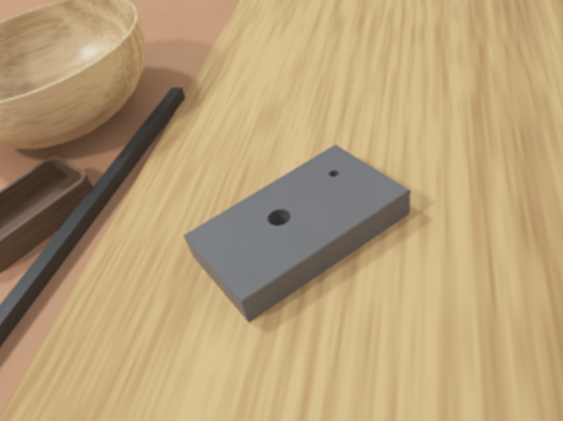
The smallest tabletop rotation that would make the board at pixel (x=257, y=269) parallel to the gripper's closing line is 34°.
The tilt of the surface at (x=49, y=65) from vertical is 44°.
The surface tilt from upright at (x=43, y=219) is 1°.
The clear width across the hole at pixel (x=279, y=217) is 1.1 centimetres.
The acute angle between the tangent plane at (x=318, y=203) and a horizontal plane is 0°.
